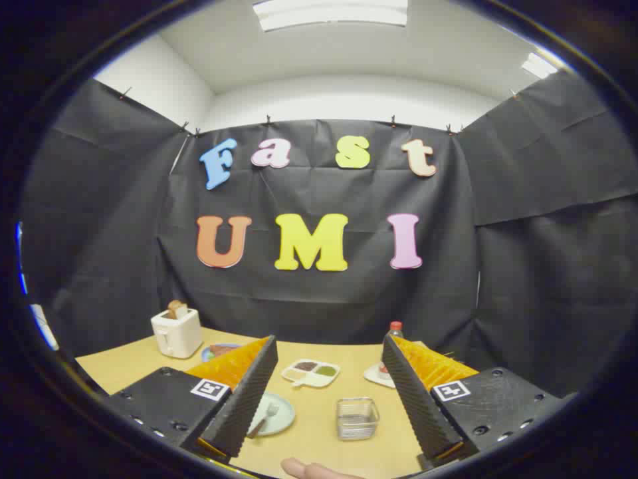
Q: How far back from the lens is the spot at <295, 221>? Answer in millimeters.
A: 1100 millimeters
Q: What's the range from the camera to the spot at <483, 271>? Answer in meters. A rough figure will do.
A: 0.84 meters
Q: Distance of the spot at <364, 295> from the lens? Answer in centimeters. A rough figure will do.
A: 99 centimeters
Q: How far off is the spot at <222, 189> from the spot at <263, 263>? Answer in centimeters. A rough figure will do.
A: 56 centimeters
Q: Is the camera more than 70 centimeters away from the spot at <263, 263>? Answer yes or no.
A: yes
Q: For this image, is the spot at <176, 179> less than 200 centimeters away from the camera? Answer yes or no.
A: yes
